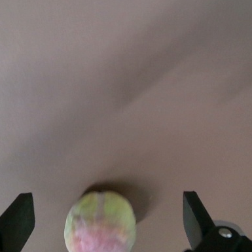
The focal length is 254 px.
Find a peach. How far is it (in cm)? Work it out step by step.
Pixel: (101, 227)
Opposite edges: (65, 226), (135, 226)
Size in the image = 135 − 65 = 70 px
Real size ≈ 6.8 cm
Depth = focal length × real size / size in the image = 254 × 6.8 / 70 = 24.7 cm
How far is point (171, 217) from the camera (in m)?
0.310
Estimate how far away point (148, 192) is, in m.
0.294
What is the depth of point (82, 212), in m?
0.236
